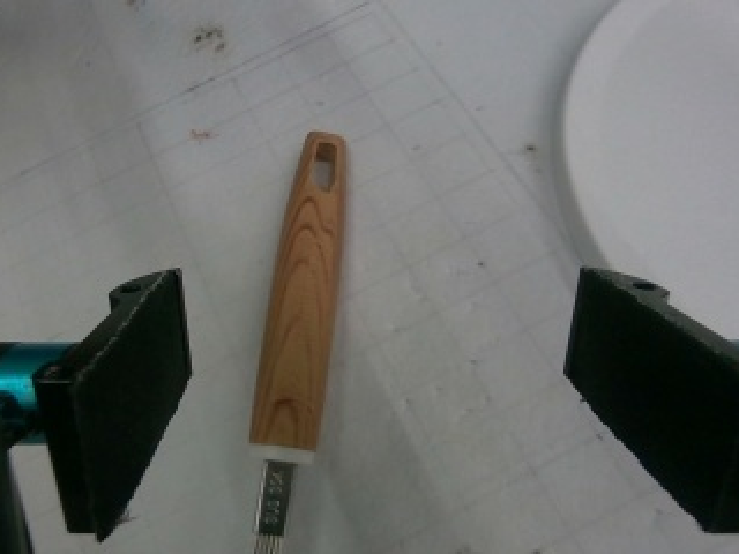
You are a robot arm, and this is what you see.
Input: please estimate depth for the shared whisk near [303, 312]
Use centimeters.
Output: 15.9 cm.
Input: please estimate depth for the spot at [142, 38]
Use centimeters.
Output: 23.3 cm.
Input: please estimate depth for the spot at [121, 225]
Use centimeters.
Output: 19.7 cm.
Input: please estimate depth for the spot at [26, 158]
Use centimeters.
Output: 21.3 cm.
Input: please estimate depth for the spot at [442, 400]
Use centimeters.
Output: 16.5 cm.
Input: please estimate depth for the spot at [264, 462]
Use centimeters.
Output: 14.5 cm.
